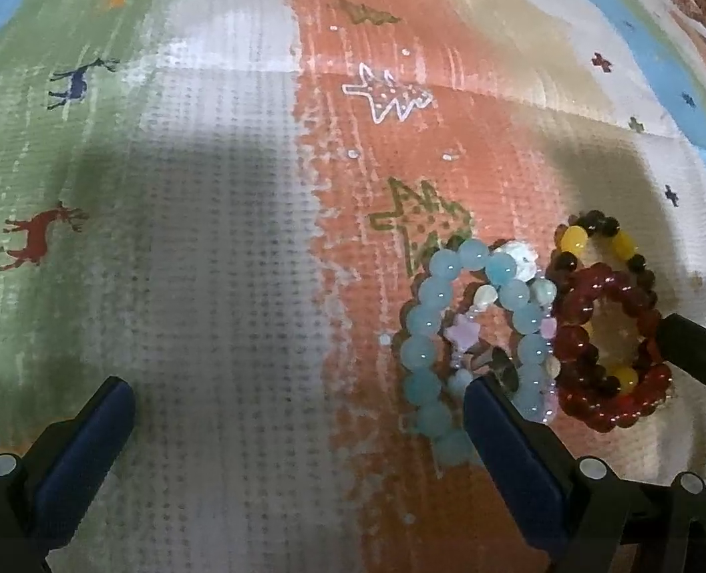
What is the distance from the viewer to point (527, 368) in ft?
0.452

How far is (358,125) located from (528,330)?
0.105 meters

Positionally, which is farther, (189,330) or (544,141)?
(544,141)

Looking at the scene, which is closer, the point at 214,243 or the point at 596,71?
the point at 214,243

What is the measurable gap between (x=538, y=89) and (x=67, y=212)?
244 millimetres

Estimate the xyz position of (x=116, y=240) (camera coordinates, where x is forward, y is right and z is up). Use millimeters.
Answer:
(120, -78, 15)

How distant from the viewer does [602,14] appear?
0.295m

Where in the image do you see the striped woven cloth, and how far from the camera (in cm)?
(225, 262), 12.7 cm

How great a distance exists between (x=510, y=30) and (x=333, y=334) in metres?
0.241

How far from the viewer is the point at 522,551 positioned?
0.115 meters

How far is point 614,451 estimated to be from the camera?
0.137 metres

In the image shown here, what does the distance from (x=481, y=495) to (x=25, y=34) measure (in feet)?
1.021

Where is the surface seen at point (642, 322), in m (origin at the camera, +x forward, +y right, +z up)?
(0.156, 0.136, -0.018)

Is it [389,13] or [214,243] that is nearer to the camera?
[214,243]

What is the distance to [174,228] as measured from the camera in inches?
4.99

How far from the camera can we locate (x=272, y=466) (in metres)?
0.109

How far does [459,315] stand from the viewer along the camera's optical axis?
5.47 inches

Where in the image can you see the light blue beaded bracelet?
(475, 336)

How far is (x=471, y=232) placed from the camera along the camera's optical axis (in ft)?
0.504
